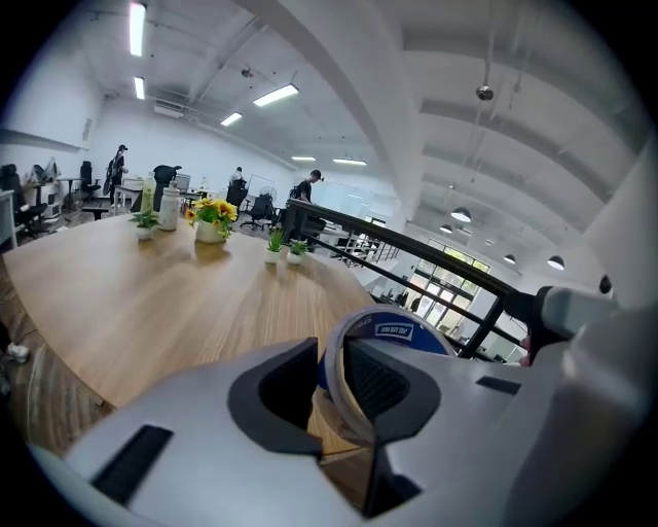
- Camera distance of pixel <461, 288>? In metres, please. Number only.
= 5.245
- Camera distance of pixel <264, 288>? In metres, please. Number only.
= 0.377
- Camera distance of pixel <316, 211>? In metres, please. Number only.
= 1.077
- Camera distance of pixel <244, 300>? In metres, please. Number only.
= 0.305
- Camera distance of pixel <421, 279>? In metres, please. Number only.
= 5.901
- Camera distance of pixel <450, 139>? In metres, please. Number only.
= 2.409
